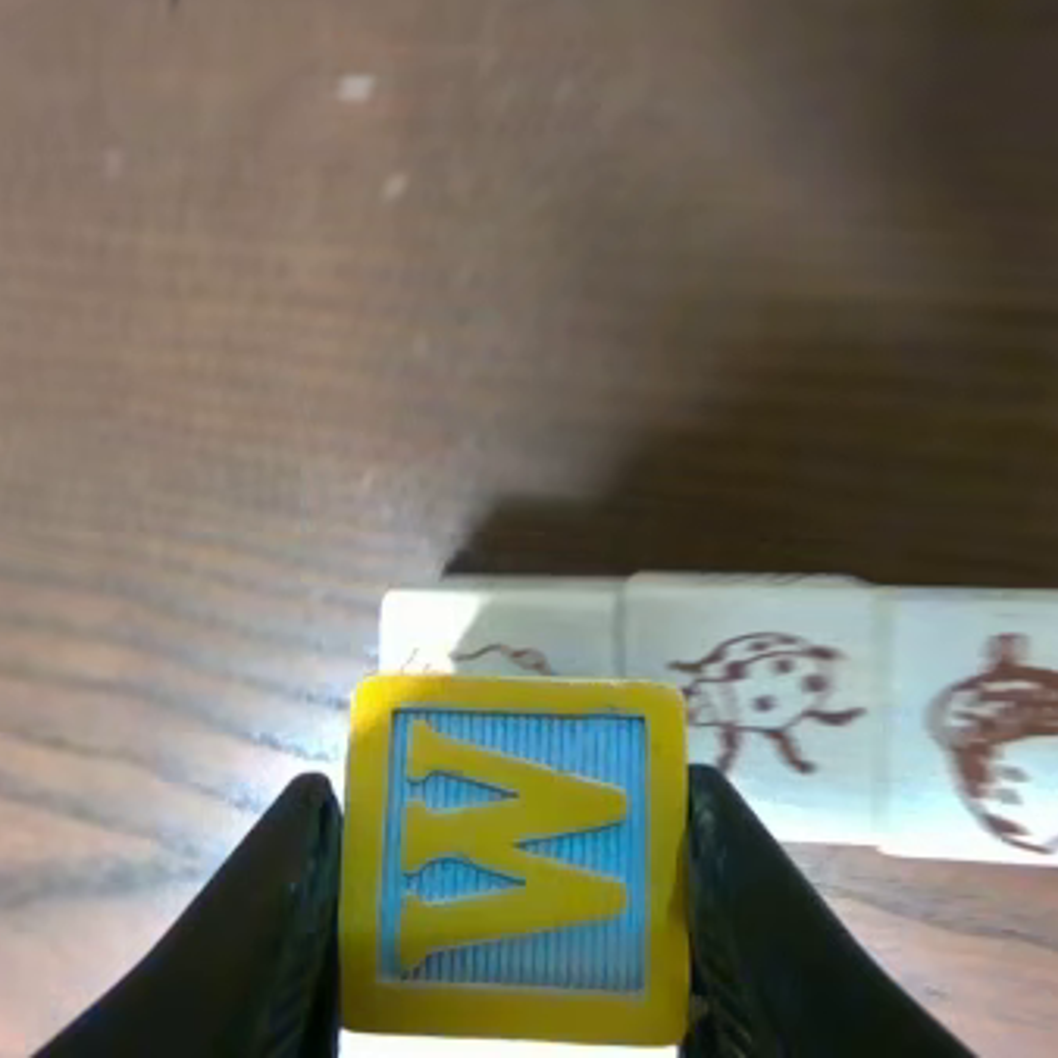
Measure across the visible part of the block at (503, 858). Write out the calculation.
True span ~ 2.8 cm
Endpoints: (341, 854), (682, 864)
Span in pixels = sqrt((682 - 341)**2 + (864 - 854)**2) = 341 px
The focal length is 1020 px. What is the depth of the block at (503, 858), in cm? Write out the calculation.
Depth = focal length * true span / span in pixels = 1020 * 2.8 / 341 = 8.4 cm
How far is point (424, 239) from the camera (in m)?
0.162
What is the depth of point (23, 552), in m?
0.174
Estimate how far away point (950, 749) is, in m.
0.116
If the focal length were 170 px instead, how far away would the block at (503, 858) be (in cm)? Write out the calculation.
Depth = focal length * true span / span in pixels = 170 * 2.8 / 341 = 1.4 cm
